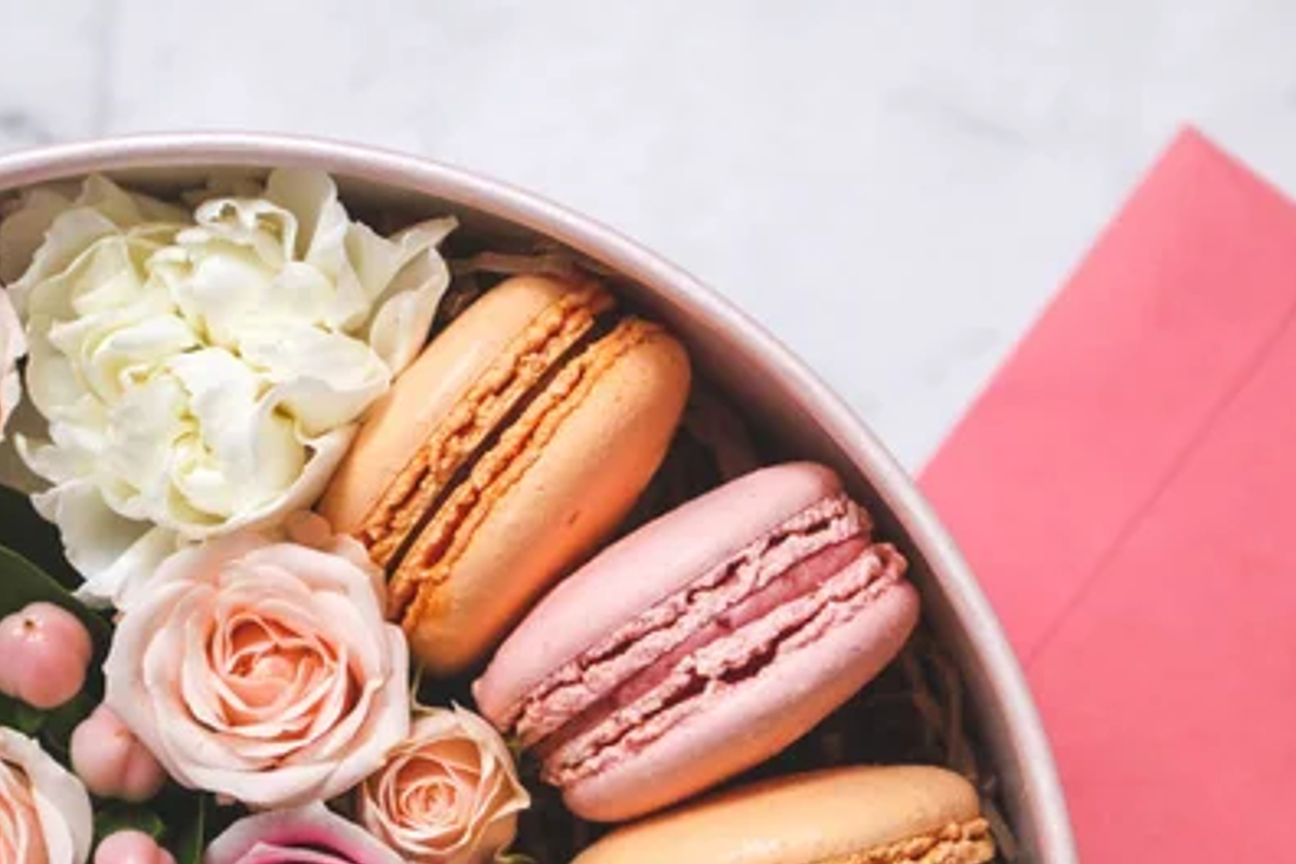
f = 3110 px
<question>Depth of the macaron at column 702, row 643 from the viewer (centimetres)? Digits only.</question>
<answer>32.9</answer>
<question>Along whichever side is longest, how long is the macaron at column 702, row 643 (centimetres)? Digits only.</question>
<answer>4.4</answer>
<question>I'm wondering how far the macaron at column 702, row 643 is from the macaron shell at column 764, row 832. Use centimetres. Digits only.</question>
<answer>2.1</answer>
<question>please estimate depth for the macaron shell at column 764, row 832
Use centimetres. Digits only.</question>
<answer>32.8</answer>
